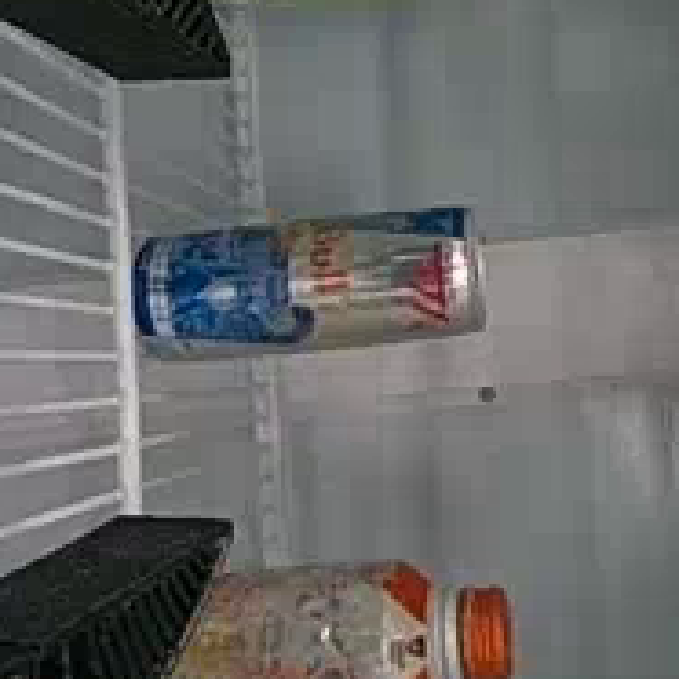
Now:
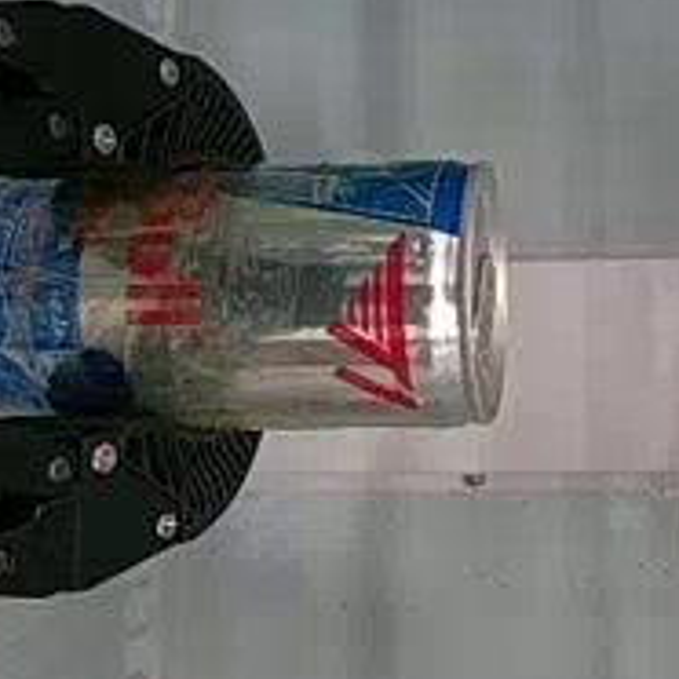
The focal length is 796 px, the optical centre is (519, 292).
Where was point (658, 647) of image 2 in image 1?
[623, 494]
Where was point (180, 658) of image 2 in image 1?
[294, 533]
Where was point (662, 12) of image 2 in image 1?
[595, 67]
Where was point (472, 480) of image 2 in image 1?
[487, 394]
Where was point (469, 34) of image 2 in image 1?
[464, 88]
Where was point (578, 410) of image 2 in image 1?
[558, 338]
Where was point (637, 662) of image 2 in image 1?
[609, 505]
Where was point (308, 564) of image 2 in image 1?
[379, 459]
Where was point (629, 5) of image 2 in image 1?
[573, 63]
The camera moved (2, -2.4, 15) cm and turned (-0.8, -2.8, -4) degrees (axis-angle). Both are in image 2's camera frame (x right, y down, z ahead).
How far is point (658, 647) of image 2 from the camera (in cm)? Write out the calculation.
Match in image 1: (623, 494)
Lens distortion: small
Corrected for the turn = (623, 494) rotated by (0.8, 2.8, 4) degrees = (648, 492)
Disparity in y = 492 - 647 = -155 px
Pixels from centre = 492 - 292 = 200 px
Depth = (focal length · move down - pixels from centre · move ahead) / disparity = (796 · (-2.4) - 200 · 15) / (-155) = (-1910.4 - 3000) / (-155) = -4910.4 / (-155) = 31.7 cm
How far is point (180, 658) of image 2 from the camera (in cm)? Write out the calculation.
Match in image 1: (294, 533)
Lens distortion: small
Corrected for the turn = (294, 533) rotated by (0.8, 2.8, 4) degrees = (321, 503)
Disparity in y = 503 - 658 = -155 px
Pixels from centre = 503 - 292 = 211 px
Depth = (focal length · move down - pixels from centre · move ahead) / disparity = (796 · (-2.4) - 211 · 15) / (-155) = (-1910.4 - 3165) / (-155) = -5075.4 / (-155) = 32.7 cm
